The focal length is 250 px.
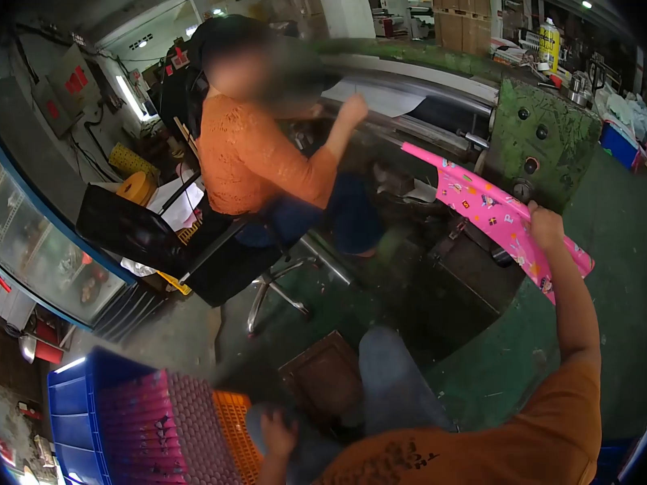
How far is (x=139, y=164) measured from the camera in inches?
86.41

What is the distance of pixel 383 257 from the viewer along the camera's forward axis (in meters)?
1.04

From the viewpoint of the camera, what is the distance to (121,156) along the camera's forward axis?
1.96m

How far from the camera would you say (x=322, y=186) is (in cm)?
60.5

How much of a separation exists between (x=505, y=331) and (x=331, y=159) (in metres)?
1.14

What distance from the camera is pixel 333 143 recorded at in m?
0.61

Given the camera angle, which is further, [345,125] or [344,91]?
[344,91]

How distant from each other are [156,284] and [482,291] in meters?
1.71

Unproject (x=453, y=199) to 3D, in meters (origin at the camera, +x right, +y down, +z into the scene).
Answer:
(0.354, -0.118, 0.601)

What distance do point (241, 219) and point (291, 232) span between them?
18.2cm

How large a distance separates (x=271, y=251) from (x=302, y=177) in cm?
36.5

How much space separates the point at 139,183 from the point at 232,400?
69.32 inches

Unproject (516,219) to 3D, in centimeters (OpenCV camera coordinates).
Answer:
(45.9, -5.7, 45.5)

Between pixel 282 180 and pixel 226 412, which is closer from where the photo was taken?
pixel 282 180

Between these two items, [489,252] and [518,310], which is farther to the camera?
[518,310]

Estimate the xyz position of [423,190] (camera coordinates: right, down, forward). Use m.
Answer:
(0.583, -0.308, 1.349)

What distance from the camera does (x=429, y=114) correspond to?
33.71 inches

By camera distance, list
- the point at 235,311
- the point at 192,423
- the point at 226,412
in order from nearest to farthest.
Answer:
the point at 192,423 < the point at 226,412 < the point at 235,311

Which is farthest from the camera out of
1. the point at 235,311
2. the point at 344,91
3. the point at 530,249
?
the point at 235,311

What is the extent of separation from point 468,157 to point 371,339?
57.8 centimetres

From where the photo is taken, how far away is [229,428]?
0.72 meters

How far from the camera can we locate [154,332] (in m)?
1.35

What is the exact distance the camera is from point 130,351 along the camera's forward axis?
1215 millimetres
